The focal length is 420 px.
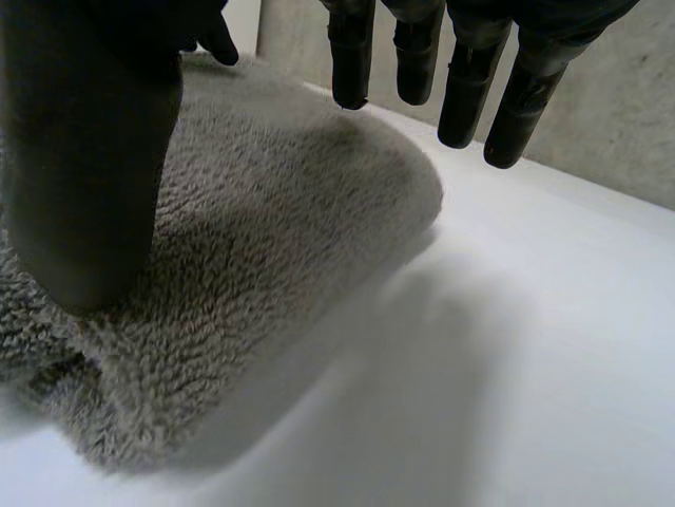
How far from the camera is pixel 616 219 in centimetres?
44.6

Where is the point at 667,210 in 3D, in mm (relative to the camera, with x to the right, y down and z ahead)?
(405, -48, 500)

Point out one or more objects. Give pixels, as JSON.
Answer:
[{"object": "towel", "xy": [264, 242]}]

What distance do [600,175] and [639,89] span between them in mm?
109

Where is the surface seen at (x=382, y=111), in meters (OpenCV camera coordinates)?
(0.082, -0.235, 0.704)

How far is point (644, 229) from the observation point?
0.431 meters

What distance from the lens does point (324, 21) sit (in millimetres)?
758

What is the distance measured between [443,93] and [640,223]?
1.112 ft

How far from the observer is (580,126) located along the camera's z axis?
0.547 m

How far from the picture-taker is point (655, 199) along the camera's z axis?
0.516m

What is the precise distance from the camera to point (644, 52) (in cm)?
48.7

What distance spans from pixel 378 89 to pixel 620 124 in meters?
0.370

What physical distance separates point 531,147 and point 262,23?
23.43 inches

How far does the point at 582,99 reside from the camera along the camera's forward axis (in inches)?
21.16

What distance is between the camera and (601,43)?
0.510 m
